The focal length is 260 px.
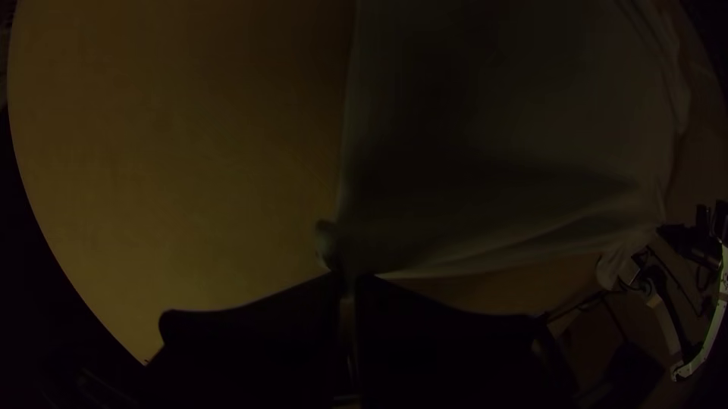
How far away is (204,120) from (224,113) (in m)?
0.011

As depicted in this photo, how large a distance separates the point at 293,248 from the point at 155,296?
133 millimetres

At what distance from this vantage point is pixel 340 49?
0.316 ft

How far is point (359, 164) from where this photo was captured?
0.393 feet

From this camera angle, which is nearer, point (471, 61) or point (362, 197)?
point (471, 61)

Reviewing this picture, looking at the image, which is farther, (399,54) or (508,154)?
(508,154)

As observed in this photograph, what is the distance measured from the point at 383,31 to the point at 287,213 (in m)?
0.100

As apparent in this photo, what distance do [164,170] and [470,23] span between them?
0.525 feet

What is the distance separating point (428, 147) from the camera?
115mm

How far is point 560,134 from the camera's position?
11.0cm

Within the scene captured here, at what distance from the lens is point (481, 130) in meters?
0.110

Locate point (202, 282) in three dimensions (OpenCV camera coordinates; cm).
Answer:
(-10.1, 5.3, 15.7)

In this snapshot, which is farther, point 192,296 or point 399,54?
point 192,296

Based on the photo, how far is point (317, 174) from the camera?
0.417 ft

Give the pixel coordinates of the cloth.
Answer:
(469,189)

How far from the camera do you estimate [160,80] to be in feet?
0.287

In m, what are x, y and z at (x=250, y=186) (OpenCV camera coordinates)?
(-0.048, -0.010, 0.125)

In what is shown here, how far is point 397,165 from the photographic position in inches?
4.72
